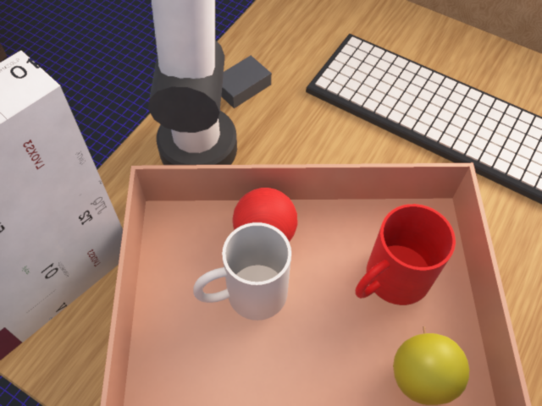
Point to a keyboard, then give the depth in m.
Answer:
(435,113), 0.793 m

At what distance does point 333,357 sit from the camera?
63.3 cm

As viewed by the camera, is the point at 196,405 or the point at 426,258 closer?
the point at 196,405

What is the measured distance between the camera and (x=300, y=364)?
0.63m

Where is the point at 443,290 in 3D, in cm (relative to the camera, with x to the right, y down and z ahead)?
(20.1, 10.2, 67.4)

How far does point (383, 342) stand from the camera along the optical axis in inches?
25.25

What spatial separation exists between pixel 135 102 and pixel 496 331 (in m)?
1.49

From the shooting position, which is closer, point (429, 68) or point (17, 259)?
point (17, 259)

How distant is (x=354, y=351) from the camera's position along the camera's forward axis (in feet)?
2.09

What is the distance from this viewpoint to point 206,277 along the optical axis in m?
0.58

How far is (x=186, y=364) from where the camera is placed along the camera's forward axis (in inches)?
24.68

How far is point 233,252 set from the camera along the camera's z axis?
62.4 cm

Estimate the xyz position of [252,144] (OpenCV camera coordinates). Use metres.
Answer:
(-0.025, -0.080, 0.784)

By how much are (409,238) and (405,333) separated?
0.11 m

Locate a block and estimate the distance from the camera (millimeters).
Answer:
(245,81), 808 millimeters

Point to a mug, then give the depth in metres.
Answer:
(251, 263), 0.678 metres

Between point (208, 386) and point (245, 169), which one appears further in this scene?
point (245, 169)

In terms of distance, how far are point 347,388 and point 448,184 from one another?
0.28m

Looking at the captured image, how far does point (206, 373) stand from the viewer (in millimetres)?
622

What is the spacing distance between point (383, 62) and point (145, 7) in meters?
1.48
